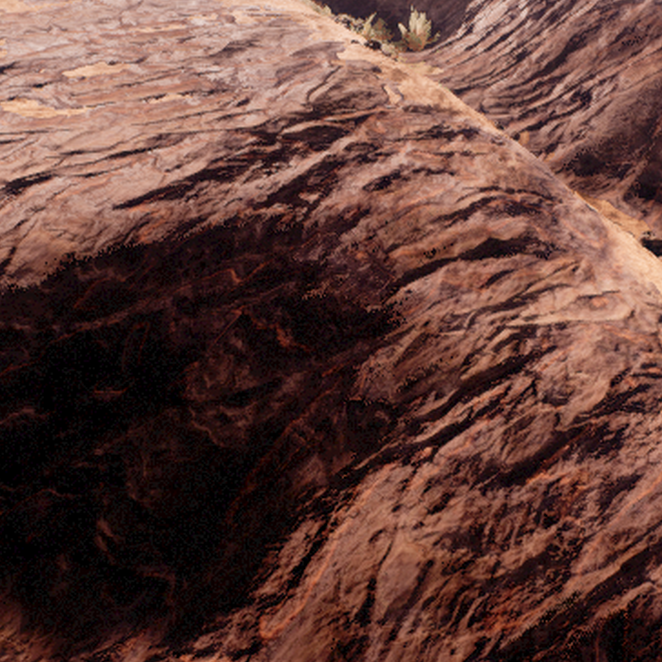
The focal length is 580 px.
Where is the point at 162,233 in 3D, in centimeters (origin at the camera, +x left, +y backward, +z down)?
(107, -393, -63)

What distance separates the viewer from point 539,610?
266cm

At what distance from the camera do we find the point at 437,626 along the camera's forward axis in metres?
2.79

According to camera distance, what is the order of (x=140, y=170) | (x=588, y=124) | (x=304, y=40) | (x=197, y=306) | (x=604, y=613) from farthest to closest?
(x=588, y=124), (x=304, y=40), (x=140, y=170), (x=197, y=306), (x=604, y=613)

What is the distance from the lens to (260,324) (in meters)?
3.73

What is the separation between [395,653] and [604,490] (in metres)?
1.32

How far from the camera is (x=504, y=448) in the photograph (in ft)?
10.0

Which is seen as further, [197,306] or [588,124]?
[588,124]

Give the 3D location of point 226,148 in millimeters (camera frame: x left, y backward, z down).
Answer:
(736, -4366, -1329)

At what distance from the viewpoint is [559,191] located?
442cm

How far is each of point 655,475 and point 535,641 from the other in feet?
3.31

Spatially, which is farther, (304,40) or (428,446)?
(304,40)

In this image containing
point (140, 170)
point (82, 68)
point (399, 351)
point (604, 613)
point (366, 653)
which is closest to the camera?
point (604, 613)

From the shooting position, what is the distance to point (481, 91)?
8.35m

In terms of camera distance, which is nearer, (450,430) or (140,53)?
(450,430)

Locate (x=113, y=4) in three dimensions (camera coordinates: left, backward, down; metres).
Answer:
(2.34, -6.71, -3.57)

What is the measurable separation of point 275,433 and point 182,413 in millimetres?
587

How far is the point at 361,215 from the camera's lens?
3935mm

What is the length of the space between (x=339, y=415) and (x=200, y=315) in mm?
1116

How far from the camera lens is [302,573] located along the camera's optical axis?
309 cm

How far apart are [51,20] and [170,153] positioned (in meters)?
3.05

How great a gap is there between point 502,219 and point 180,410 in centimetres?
246

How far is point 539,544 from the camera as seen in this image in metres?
2.79
